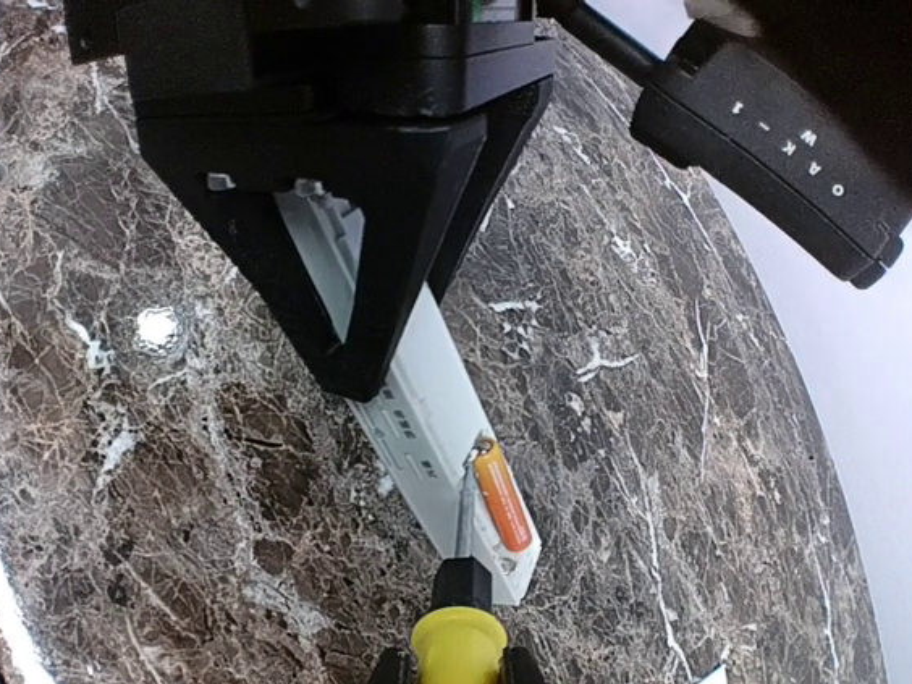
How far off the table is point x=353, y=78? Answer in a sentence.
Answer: Relative to the table, the height of point x=353, y=78 is 18.4 centimetres.
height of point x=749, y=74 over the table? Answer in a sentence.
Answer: Point x=749, y=74 is 22.0 centimetres above the table.
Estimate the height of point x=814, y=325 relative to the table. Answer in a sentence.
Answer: Measured up from the table, point x=814, y=325 is at 3.1 centimetres.
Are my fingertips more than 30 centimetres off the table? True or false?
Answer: false
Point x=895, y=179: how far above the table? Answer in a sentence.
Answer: Relative to the table, the height of point x=895, y=179 is 23.0 centimetres.
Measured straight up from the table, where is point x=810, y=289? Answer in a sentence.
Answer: Point x=810, y=289 is 4.4 centimetres above the table.
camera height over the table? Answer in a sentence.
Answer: The camera is 23.6 centimetres above the table.
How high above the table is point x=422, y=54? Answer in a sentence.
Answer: Measured up from the table, point x=422, y=54 is at 19.4 centimetres.
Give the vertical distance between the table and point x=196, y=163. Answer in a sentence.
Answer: Point x=196, y=163 is 15.3 centimetres above the table.
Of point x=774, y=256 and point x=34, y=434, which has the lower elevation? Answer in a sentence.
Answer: The one that's lower is point x=34, y=434.
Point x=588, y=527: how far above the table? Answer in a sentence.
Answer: Measured up from the table, point x=588, y=527 is at 0.0 centimetres.
